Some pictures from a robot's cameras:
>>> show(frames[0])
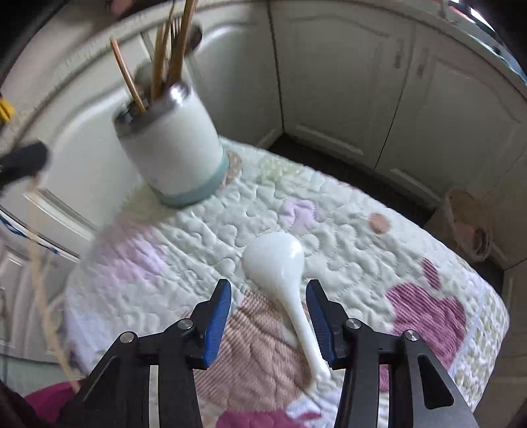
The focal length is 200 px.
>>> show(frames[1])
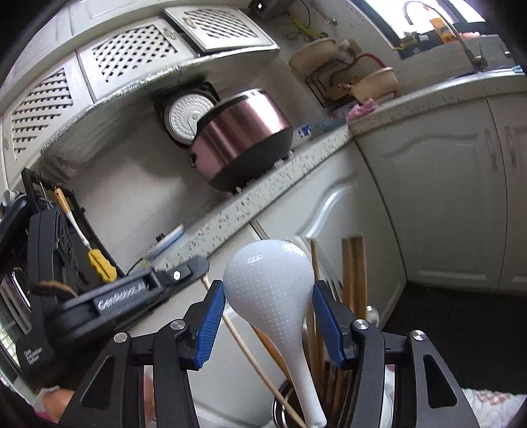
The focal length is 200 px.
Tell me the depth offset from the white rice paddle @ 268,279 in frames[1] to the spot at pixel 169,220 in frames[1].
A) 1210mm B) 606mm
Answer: B)
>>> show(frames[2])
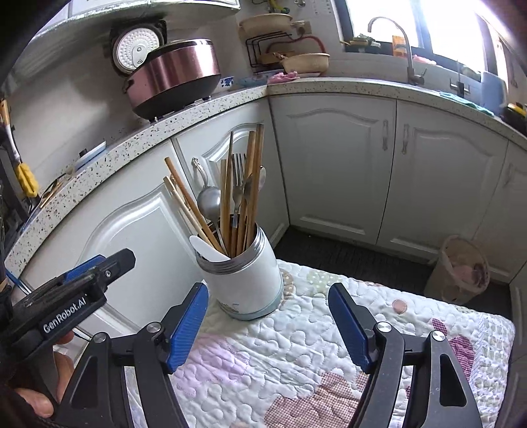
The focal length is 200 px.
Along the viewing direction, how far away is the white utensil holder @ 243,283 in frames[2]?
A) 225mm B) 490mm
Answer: A)
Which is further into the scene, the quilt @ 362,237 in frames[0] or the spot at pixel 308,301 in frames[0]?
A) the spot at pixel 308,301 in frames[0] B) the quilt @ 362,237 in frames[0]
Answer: B)
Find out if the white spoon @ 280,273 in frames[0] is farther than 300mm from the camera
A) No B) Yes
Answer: A)
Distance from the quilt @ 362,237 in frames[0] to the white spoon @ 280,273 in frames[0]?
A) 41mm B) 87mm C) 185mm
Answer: B)
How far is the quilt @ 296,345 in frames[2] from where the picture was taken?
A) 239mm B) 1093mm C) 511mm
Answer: A)
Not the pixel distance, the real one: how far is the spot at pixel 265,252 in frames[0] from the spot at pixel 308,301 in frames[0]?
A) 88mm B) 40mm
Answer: A)
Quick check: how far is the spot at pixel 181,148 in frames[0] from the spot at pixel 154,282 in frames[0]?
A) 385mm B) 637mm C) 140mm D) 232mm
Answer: C)
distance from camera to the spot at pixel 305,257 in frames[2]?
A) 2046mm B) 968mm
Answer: B)
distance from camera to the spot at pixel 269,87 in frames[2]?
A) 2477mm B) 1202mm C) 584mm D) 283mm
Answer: C)
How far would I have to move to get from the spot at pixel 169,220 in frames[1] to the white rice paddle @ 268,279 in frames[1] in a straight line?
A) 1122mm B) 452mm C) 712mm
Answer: C)
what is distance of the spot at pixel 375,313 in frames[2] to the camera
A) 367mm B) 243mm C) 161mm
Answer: B)
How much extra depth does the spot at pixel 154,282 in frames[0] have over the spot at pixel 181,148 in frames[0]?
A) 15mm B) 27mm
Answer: B)
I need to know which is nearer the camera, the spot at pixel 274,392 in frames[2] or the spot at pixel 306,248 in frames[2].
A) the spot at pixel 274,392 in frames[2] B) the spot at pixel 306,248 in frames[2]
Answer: A)
